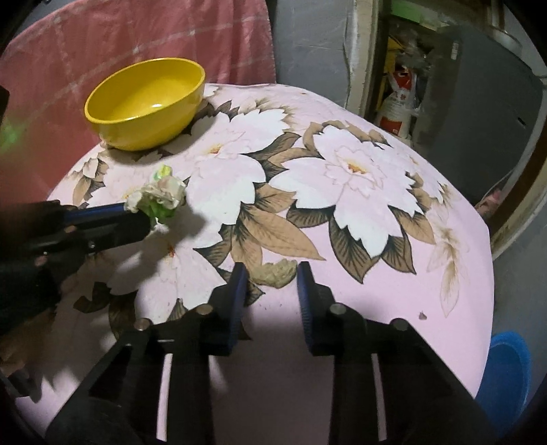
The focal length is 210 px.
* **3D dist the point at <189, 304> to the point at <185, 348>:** 58 mm
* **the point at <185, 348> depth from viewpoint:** 54 mm
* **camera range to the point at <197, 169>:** 169 mm
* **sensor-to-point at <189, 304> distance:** 108 mm
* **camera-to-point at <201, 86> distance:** 171 mm
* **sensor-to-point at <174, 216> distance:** 146 mm
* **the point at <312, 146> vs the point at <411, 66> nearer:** the point at <312, 146>
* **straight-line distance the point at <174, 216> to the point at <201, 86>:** 131 mm
